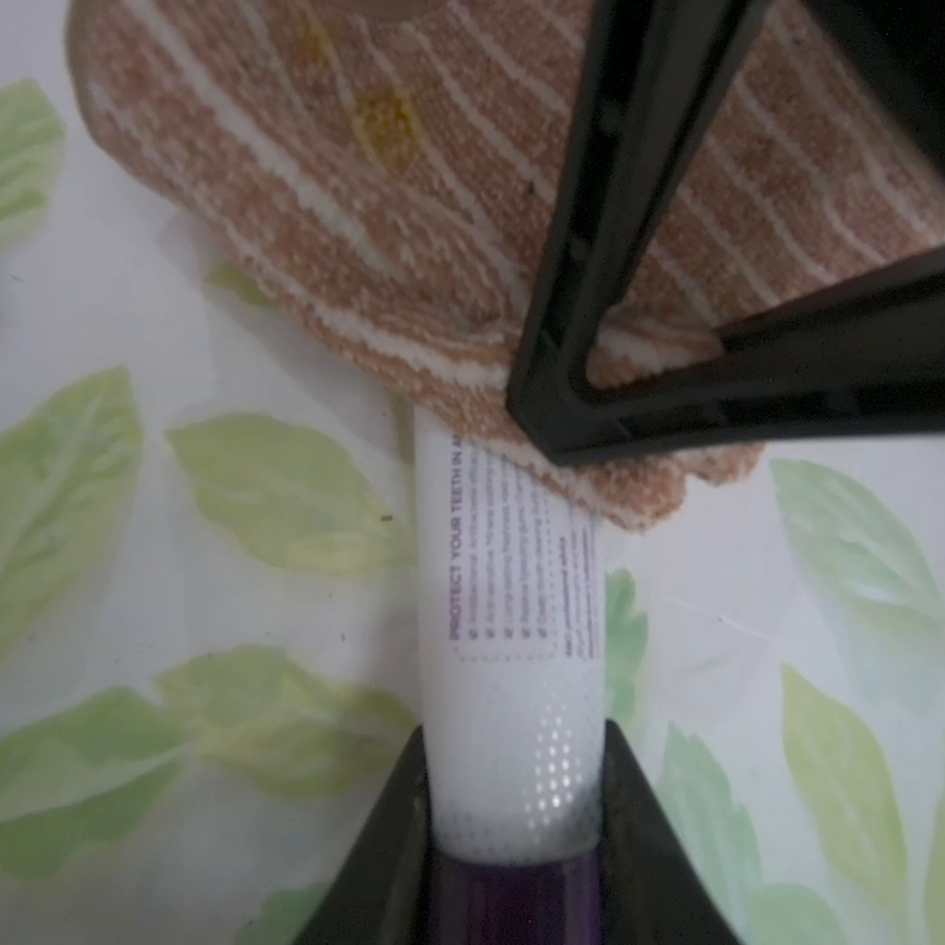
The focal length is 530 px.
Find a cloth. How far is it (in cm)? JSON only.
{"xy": [376, 129], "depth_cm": 10.1}
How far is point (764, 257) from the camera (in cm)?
10.4
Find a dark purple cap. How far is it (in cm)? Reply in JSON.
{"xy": [491, 903], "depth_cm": 7.0}
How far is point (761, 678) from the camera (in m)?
0.112
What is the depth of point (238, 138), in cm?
8.5
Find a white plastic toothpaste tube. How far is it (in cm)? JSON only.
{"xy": [513, 624], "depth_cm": 8.3}
